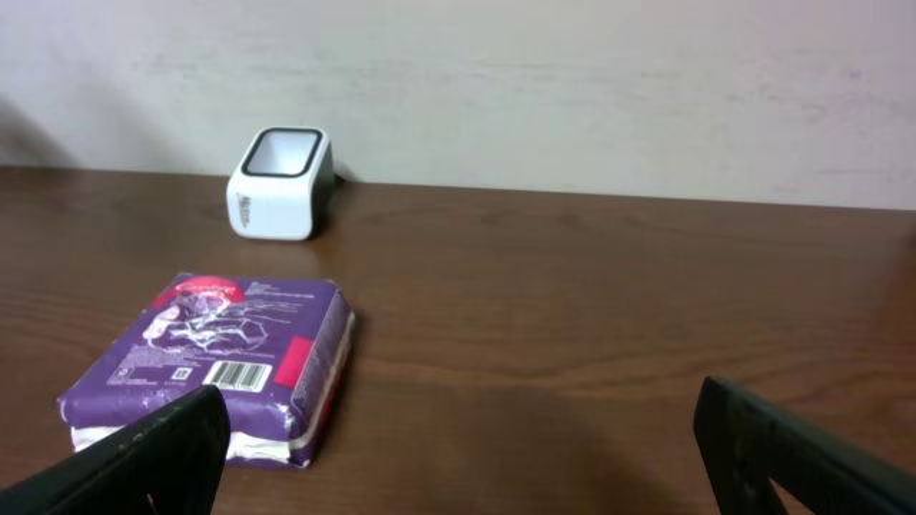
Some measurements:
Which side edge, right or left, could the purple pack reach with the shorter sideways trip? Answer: left
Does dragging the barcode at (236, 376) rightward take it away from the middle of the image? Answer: no
